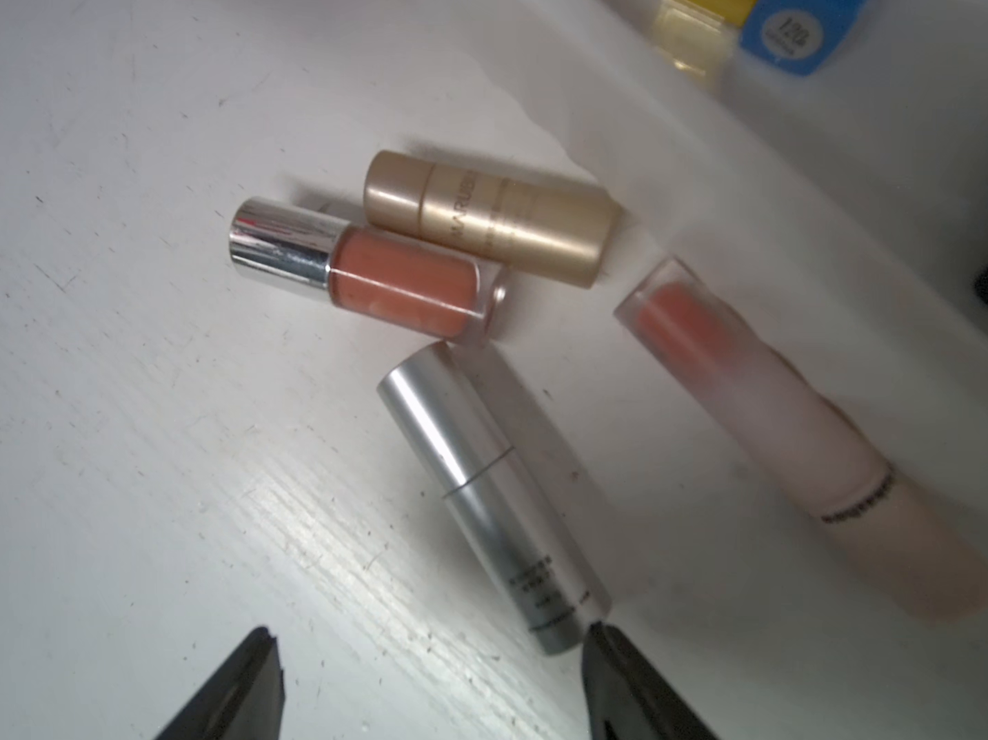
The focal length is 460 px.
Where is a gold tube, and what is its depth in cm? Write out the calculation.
Position in the image: (536, 227)
Endpoints: (365, 180), (604, 243)
Size in the image = sqrt((604 - 365)^2 + (243 - 180)^2) = 247 px
True size: about 6.4 cm
Distance = focal length * true size / size in the image = 460 * 6.4 / 247 = 11.9 cm
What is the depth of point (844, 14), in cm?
9.8
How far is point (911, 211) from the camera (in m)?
0.110
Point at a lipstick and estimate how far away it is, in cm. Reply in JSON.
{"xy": [784, 422], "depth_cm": 10.7}
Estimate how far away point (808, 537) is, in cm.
11.5
